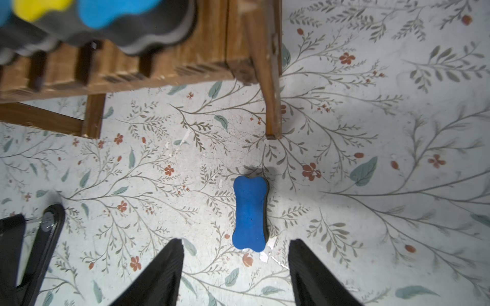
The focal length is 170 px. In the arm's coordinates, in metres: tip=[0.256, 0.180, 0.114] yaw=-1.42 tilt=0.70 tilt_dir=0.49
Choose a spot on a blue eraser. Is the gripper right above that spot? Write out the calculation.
Blue eraser: pixel (250, 236)
Spot straight below the gripper: (260, 219)
Error right in the picture ≈ -0.009 m
Error up in the picture ≈ -0.016 m
Picture right, in the arm's axes = (cos(yaw), sin(yaw)) = (cos(-1.42), sin(-1.42)) = (0.150, -0.989)
Picture up, in the arm's axes = (-sin(yaw), cos(yaw)) = (0.989, 0.150)
Move = error right · picture right + error up · picture up = -0.009 · (0.150, -0.989) + (-0.016) · (0.989, 0.150) = (-0.017, 0.007) m
Goal = tip + move = (0.256, 0.180) + (-0.017, 0.007) = (0.239, 0.187) m
Length of the move = √((-0.017)² + 0.007²) = 0.018 m
Lined up (within 0.02 m)? 0.018 < 0.02, so yes
